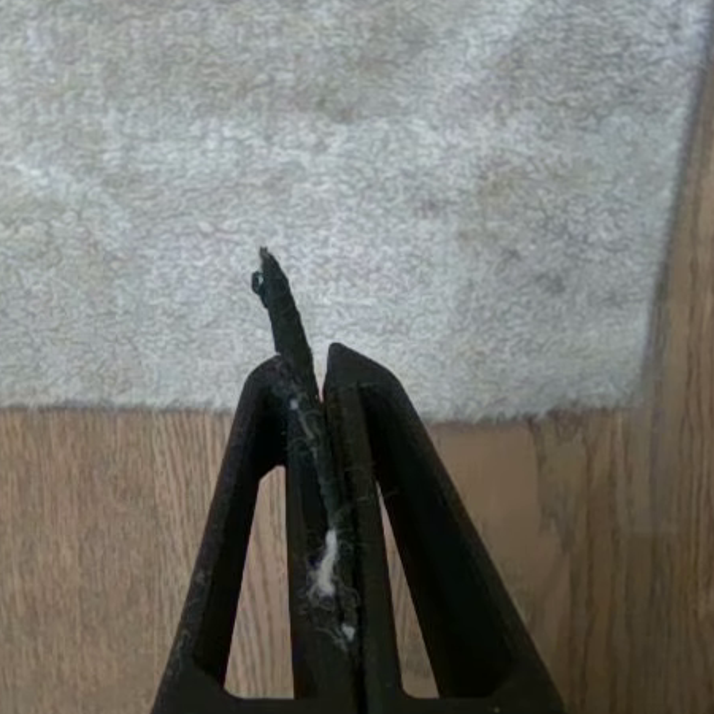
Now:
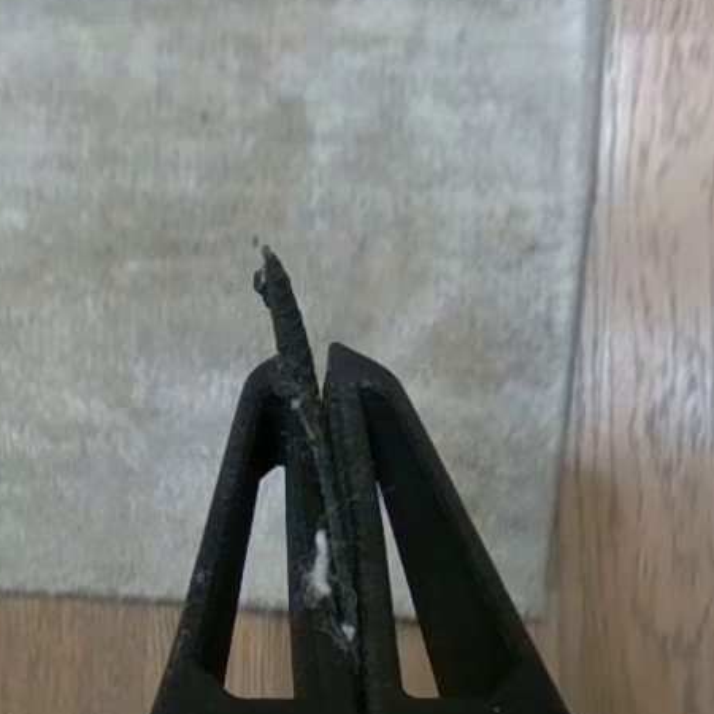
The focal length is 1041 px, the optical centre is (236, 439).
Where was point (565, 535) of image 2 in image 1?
[672, 303]
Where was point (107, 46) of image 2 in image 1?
out of view
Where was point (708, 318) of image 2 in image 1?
out of view
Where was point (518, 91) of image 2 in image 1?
out of view
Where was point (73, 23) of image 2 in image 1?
out of view
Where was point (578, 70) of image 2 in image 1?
out of view
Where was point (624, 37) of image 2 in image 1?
out of view
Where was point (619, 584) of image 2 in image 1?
out of view
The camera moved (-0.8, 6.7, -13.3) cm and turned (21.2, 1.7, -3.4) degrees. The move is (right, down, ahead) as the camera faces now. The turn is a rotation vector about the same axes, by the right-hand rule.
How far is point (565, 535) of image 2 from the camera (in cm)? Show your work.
Same point in image 1: (672, 303)
Lens distortion: small
Without the rotation = (672, 303) rotated by (-21.2, -1.7, 3.4) degrees = (642, 719)
Parallax in y = 719 - 535 = 184 px
Pixels from centre = 719 - 439 = 280 px
Depth = (focal length × move down - pixels from centre × move ahead) / parallax = (1041 × 6.7 - 280 × (-13.3)) / 184 = (6974.7 - (-3724)) / 184 = 10698.7 / 184 = 58.1 cm
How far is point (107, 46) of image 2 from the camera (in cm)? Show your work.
Same point in image 1: out of view, so can't triangulate
Estimated depth ≈ 56.4 cm
